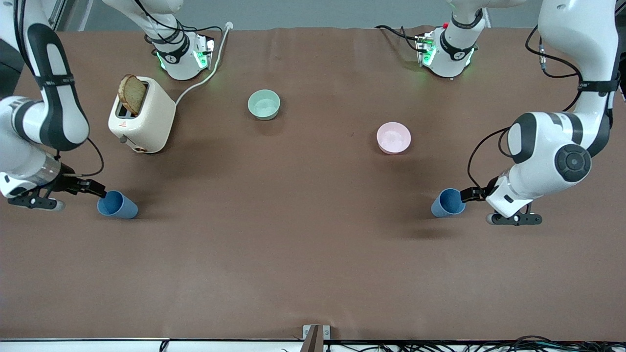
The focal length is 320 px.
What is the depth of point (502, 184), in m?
0.729
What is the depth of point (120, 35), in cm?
138.5
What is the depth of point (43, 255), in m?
1.061
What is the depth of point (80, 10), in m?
2.549
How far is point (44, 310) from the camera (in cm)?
100.0
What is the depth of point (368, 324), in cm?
97.1
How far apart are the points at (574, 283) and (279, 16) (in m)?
2.424
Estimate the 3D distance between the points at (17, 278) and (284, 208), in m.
0.880
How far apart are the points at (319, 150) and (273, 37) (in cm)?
55.7
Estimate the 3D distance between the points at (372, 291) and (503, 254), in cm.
43.9
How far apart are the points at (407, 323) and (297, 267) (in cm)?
37.3
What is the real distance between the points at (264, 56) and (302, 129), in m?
0.380
